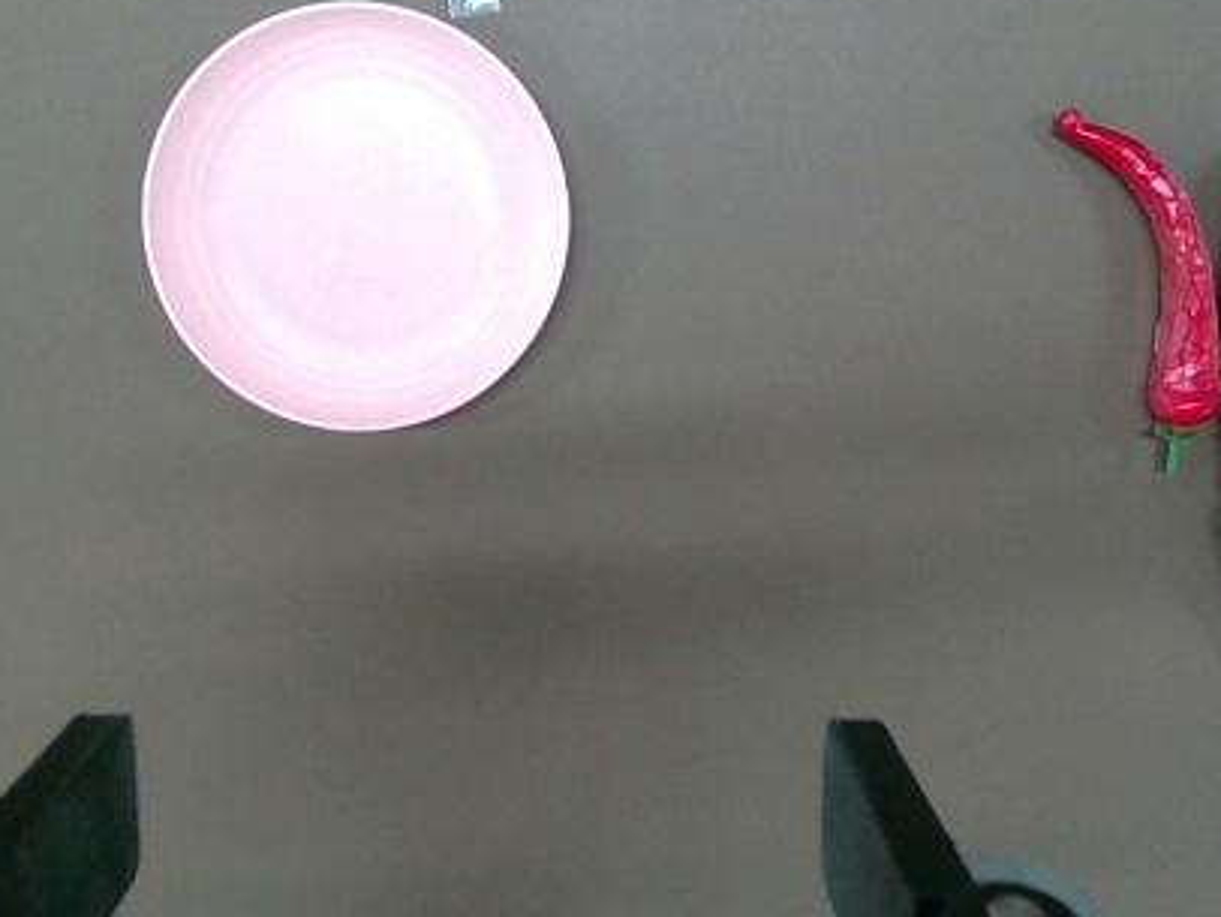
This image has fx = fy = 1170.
The plate at pixel column 356, row 178 is approximately 197 millimetres in width.
